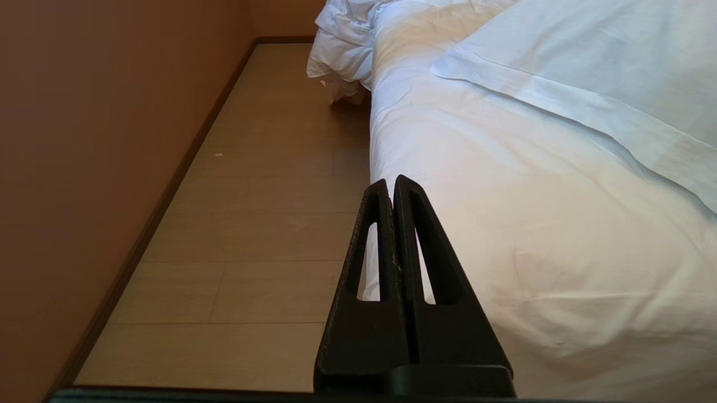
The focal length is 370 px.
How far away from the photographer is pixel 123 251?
1.070 m

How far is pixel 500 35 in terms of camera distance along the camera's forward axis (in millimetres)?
562

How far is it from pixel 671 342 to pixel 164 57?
1542 mm

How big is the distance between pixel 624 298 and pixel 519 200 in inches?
5.46

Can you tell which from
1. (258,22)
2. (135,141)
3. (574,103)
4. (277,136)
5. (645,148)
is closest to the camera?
(645,148)

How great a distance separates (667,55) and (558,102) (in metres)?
0.133

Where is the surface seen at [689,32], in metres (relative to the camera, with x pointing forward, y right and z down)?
(0.379, 0.355, -0.186)

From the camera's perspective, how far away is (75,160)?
0.896m

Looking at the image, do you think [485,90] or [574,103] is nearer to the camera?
[574,103]

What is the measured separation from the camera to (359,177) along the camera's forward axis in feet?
4.497

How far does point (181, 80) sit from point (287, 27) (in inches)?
48.38

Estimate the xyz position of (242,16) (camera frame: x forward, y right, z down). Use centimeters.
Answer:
(213.5, -68.1, -112.9)

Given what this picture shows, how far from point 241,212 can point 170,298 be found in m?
0.360

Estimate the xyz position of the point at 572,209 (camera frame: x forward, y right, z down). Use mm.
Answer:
(395, 238, 4)

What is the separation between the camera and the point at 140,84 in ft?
3.802

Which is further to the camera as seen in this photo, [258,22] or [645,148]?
[258,22]

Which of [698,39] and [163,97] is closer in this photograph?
[698,39]

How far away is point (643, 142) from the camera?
16.75 inches

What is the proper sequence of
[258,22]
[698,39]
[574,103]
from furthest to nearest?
[258,22], [574,103], [698,39]

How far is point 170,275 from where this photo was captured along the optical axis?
107.8 centimetres

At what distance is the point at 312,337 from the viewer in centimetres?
92.9

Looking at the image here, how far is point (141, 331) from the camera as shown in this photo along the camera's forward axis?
956 mm

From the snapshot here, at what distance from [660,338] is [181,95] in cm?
155.8
